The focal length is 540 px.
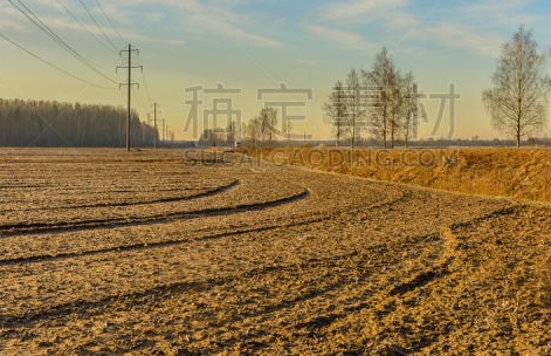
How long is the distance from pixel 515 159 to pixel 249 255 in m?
23.3

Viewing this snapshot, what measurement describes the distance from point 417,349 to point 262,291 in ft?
9.54

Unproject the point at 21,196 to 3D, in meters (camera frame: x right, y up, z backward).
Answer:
(-9.49, -0.62, -21.45)

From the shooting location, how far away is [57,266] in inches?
393

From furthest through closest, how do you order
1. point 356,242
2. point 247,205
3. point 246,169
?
point 246,169 → point 247,205 → point 356,242

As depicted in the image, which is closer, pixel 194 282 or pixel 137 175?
pixel 194 282

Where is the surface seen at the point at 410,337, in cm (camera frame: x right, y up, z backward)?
(152, -179, -618)

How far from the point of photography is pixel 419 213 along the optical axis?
1808cm

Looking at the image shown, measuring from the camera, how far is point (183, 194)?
23.1 m

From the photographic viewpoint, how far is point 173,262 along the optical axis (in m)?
10.3

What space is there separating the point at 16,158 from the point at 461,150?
42389mm

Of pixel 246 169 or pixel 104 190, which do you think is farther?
pixel 246 169

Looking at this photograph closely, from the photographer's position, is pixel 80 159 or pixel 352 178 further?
pixel 80 159

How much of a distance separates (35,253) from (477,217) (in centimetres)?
1270

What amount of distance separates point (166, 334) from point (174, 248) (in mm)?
5393

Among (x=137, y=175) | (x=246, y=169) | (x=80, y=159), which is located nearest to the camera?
(x=137, y=175)

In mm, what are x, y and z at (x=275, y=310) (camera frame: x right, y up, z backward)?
(18, -1703, -7223)

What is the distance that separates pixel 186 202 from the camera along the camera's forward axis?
20.7 m

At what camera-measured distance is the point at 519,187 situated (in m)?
25.3

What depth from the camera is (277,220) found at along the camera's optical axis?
16.2 metres

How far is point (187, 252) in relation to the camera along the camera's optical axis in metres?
11.3

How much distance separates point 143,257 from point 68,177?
76.1ft

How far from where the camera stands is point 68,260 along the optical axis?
1048cm
